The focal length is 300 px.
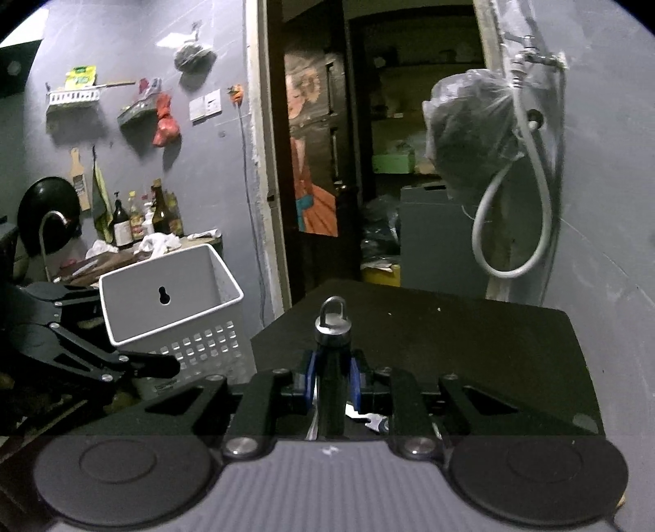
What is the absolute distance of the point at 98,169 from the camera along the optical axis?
3.276 feet

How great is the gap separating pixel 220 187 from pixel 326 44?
1141 millimetres

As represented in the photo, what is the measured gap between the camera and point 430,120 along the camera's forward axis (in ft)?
1.617

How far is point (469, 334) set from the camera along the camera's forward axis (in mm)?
411

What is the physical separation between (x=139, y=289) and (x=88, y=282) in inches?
28.89

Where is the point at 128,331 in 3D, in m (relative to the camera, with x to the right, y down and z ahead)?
(-0.194, 0.045, 0.242)

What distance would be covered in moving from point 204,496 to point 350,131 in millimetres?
1739

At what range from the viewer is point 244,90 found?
84.1cm

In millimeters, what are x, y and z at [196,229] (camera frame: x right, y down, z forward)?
(-562, -230, 1168)

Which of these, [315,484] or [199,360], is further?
[199,360]

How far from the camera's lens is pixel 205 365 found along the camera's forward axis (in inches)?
9.33

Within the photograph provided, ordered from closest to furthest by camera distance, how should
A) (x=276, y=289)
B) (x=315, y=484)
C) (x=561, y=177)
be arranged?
(x=315, y=484), (x=561, y=177), (x=276, y=289)

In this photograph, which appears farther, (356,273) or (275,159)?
(356,273)

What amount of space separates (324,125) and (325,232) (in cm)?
65.2

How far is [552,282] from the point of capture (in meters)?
0.556

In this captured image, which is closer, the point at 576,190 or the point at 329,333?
the point at 329,333

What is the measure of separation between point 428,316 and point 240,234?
0.800m

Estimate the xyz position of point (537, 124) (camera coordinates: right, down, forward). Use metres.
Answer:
(0.481, -0.372, 0.511)

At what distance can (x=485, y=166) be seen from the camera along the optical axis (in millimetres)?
516

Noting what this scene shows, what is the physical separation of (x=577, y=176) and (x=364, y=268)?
1.461 meters

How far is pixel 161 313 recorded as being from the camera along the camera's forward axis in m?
0.269

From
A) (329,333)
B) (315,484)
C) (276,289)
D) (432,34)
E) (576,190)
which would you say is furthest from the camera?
(432,34)

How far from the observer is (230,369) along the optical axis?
252 mm
